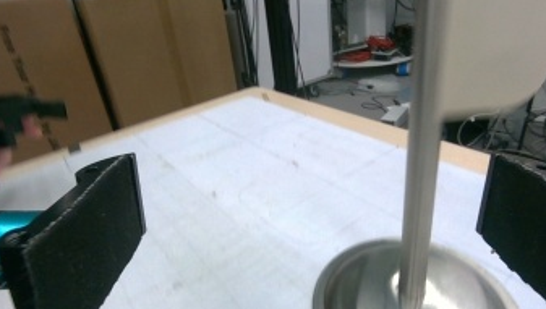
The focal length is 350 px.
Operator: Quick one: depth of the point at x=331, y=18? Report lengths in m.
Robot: 2.914 metres.
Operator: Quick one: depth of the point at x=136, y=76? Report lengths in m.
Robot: 1.881 metres.
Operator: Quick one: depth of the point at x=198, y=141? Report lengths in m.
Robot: 0.592 metres.
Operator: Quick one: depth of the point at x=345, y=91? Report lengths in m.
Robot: 2.640 metres.
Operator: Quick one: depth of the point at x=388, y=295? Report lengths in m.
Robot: 0.265 metres.
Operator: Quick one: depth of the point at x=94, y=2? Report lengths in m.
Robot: 1.683 metres.
